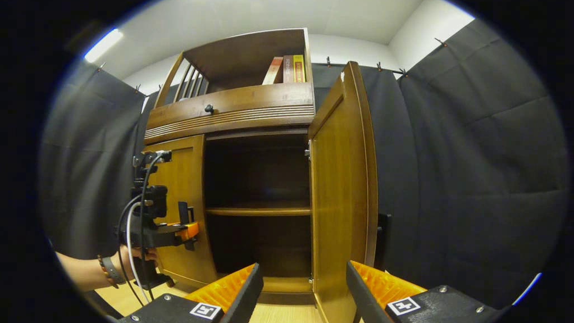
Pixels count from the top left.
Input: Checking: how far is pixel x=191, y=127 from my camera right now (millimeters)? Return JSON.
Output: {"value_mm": 484}
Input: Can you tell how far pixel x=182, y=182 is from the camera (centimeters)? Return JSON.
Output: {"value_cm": 46.7}
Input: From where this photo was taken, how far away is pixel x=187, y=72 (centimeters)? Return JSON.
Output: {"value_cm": 72.7}
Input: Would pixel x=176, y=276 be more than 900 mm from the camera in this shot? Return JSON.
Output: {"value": false}
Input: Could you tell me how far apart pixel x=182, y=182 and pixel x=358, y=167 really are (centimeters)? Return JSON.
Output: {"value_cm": 49.2}
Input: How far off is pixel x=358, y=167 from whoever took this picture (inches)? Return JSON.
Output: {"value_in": 6.2}
